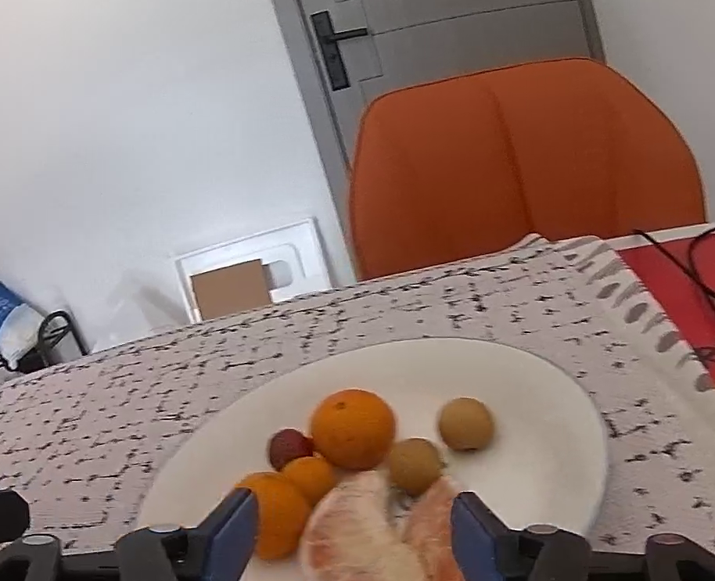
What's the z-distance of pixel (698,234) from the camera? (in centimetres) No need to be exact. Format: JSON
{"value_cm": 46}

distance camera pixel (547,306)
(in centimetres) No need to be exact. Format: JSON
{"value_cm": 39}

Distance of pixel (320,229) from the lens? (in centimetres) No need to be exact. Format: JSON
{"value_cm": 176}

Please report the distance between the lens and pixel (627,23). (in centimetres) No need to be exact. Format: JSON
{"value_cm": 128}

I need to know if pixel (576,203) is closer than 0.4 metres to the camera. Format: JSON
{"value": false}

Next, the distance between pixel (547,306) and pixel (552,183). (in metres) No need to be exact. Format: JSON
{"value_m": 0.42}

